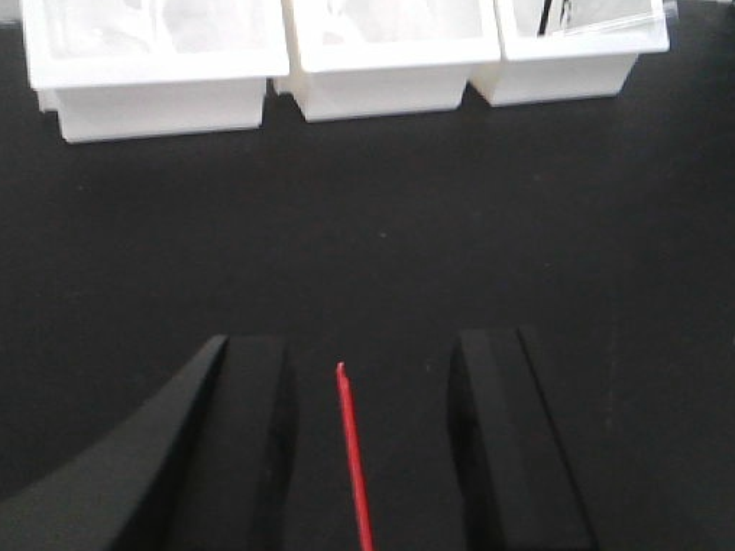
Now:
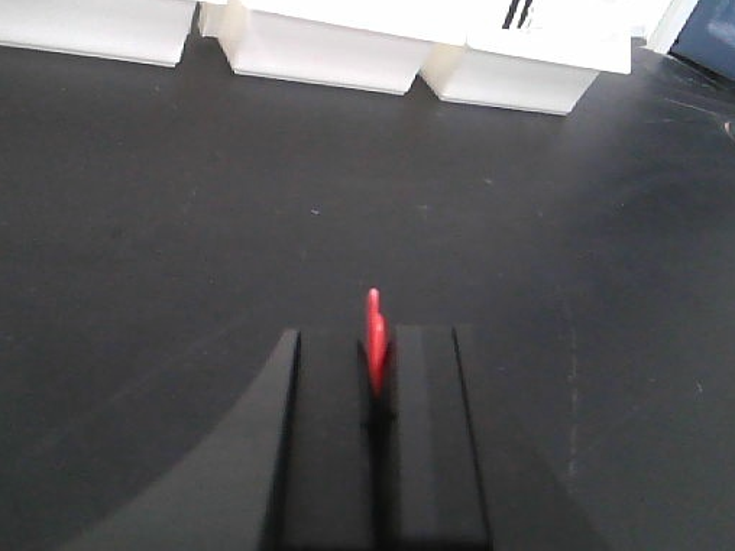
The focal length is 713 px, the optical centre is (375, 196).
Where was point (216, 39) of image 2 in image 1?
[290, 94]
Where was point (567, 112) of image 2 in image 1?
[617, 91]
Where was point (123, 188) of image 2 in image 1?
[231, 242]
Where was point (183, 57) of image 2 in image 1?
[263, 117]
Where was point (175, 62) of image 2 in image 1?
[258, 124]
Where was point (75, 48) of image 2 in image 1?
[180, 129]
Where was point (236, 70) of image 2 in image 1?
[308, 119]
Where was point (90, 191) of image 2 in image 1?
[207, 249]
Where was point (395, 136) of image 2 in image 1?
[450, 151]
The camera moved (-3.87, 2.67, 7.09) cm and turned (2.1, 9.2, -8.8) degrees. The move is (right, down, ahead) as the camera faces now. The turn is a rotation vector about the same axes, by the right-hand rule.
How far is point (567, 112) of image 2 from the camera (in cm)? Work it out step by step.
Match in image 1: (617, 91)
Lens distortion: small
Without the rotation = (617, 91) rotated by (-2.1, -9.2, 8.8) degrees = (505, 149)
Parallax in x = 505 - 567 = -62 px
Pixels from centre = 505 - 375 = 130 px
Depth = (focal length * move right - pixels from centre * move ahead) / parallax = (713 * (-3.87) - 130 * 7.09) / (-62) = (-2759.31 - 921.7) / (-62) = -3681.01 / (-62) = 59.4 cm
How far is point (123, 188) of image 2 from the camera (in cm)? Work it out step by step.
Match in image 1: (231, 242)
Lens distortion: small
Without the rotation = (231, 242) rotated by (-2.1, -9.2, 8.8) degrees = (99, 238)
Parallax in y = 238 - 188 = 50 px
Pixels from centre = 238 - 196 = 42 px
Depth = (focal length * move down - pixels from centre * move ahead) / parallax = (713 * 2.67 - 42 * 7.09) / 50 = (1903.71 - 297.78) / 50 = 1605.93 / 50 = 32.1 cm
